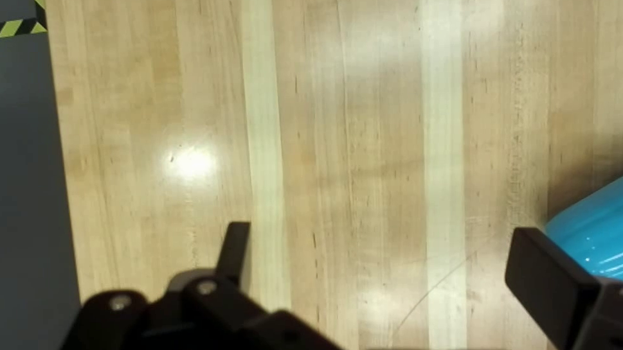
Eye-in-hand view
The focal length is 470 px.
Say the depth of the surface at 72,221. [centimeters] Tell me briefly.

The surface at 72,221 is at a depth of 42.1cm.

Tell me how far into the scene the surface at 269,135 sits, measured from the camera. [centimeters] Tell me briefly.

From where the picture was taken, the surface at 269,135 is about 36.7cm away.

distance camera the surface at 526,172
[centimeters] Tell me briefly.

The distance between the lens and the surface at 526,172 is 32.6cm.

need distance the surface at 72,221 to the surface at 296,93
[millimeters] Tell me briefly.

The segment joining the surface at 72,221 and the surface at 296,93 has a length of 239mm.

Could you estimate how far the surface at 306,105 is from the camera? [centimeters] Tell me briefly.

The surface at 306,105 has a depth from the camera of 35.7cm.

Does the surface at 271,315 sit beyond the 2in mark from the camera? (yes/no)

yes

